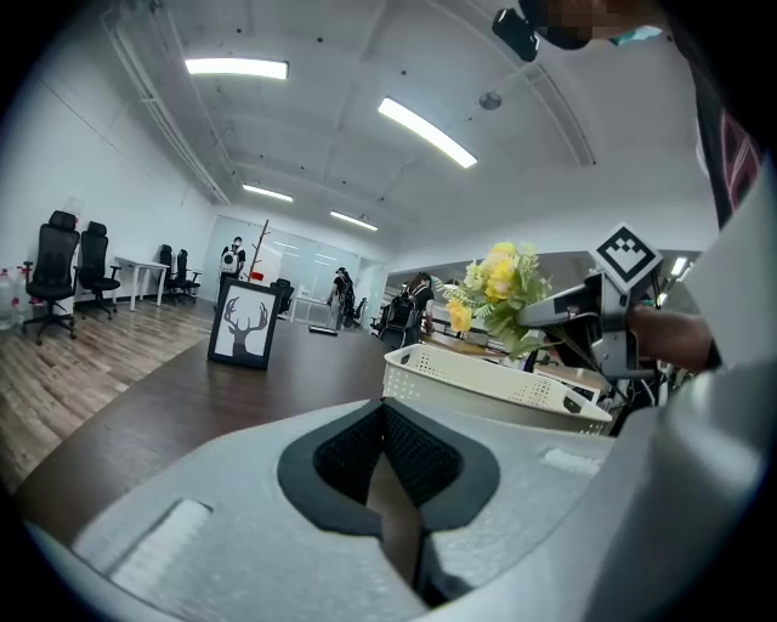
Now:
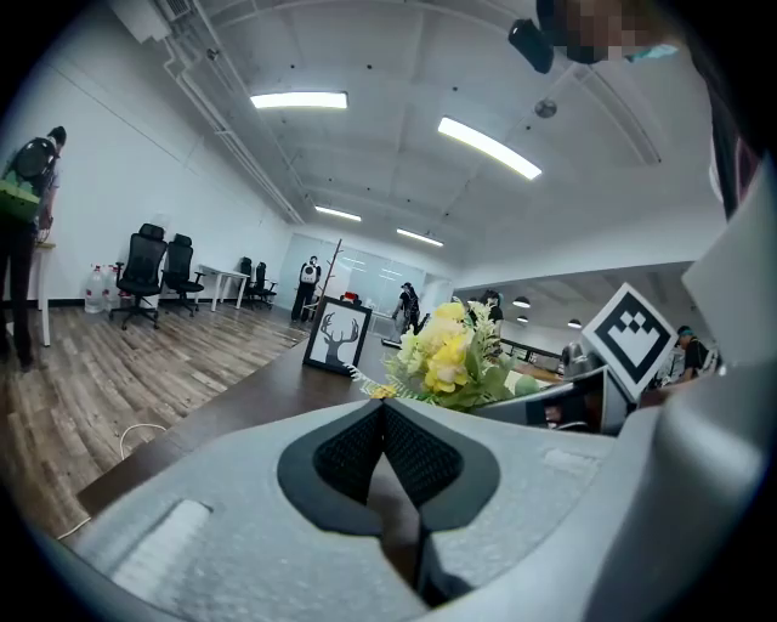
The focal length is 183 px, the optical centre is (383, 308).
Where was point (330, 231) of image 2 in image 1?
[259, 213]
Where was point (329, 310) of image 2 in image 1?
[233, 294]
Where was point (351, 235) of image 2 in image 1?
[281, 217]
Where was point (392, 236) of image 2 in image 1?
[325, 219]
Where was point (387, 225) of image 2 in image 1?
[321, 207]
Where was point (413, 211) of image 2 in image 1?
[348, 194]
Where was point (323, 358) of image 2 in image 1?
[230, 351]
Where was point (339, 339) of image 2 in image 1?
[245, 327]
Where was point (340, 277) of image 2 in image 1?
[269, 263]
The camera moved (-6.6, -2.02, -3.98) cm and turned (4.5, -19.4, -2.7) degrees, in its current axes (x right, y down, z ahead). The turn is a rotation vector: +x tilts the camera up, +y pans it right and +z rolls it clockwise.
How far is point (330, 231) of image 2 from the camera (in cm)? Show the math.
Same point in image 1: (259, 213)
Lens distortion: too large to triangulate
Estimated depth ≈ 521.5 cm
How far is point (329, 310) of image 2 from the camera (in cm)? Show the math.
Same point in image 1: (233, 294)
Lens distortion: too large to triangulate
Estimated depth ≈ 53.4 cm
